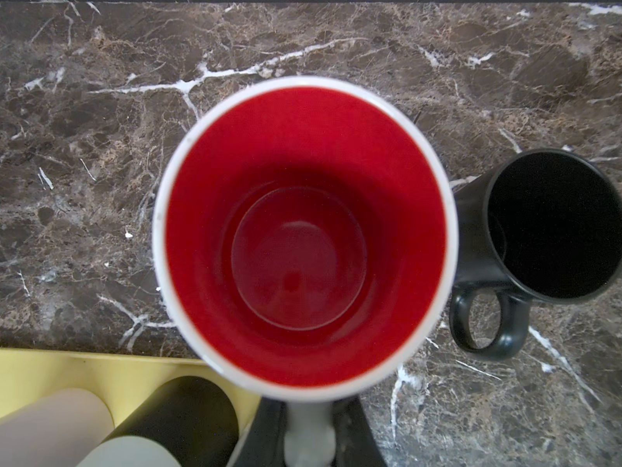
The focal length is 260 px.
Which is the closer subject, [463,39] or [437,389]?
[437,389]

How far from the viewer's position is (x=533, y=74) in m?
0.262

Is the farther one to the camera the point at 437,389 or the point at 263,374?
the point at 437,389

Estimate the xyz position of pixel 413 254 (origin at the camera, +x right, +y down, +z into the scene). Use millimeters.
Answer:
(35, 7, 90)

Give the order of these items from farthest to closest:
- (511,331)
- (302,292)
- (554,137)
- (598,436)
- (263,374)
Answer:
1. (554,137)
2. (598,436)
3. (511,331)
4. (302,292)
5. (263,374)

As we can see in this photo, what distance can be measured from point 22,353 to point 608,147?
56.6cm

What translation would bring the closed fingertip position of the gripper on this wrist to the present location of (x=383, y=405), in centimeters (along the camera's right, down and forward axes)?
(6.3, 8.6, 12.7)

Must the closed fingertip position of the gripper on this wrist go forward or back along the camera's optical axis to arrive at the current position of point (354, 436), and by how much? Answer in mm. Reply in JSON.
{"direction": "back", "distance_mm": 32}

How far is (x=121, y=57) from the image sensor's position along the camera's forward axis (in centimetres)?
27.3

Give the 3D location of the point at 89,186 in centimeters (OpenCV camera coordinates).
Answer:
(-21.7, -4.3, 25.4)

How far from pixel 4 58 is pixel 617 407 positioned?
2.170ft

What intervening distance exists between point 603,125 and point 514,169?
19.5cm

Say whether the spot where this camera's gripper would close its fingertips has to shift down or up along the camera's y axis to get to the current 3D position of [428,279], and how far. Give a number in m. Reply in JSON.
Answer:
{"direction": "up", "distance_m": 0.037}

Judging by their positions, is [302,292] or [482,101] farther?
[482,101]

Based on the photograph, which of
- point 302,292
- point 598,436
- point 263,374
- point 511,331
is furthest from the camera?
point 598,436

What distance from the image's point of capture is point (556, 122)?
254 millimetres

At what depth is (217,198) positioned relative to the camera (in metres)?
0.098

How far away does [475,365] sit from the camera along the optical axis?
22.5 cm

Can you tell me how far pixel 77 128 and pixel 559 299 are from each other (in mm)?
412

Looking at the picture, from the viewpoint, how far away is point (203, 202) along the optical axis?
8.9 cm

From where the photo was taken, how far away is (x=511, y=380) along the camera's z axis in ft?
0.731

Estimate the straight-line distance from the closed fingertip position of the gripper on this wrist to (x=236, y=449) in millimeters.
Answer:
166

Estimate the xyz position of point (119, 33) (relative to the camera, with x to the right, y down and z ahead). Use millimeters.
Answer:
(-206, -202, 278)

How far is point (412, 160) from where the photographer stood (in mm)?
83

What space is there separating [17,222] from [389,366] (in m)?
0.358

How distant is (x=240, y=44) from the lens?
0.895ft

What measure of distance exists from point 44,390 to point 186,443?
167 mm
